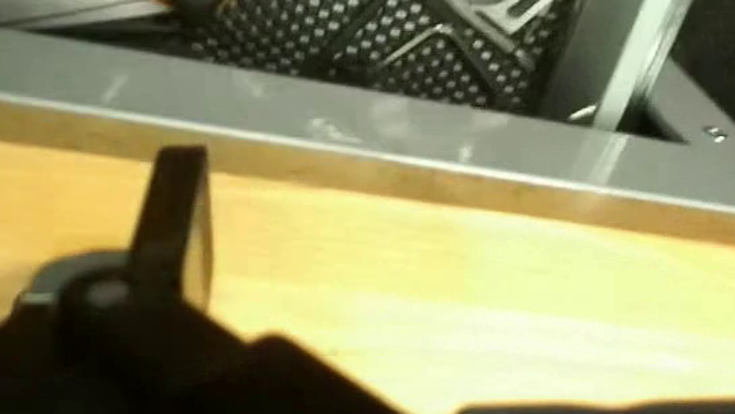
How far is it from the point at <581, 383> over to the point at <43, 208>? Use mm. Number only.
171
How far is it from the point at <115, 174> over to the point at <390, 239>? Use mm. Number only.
78
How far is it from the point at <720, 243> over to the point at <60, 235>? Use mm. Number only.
186
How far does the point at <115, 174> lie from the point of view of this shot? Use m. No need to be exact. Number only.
0.24
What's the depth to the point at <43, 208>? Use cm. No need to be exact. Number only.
25
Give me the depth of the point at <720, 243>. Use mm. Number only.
294
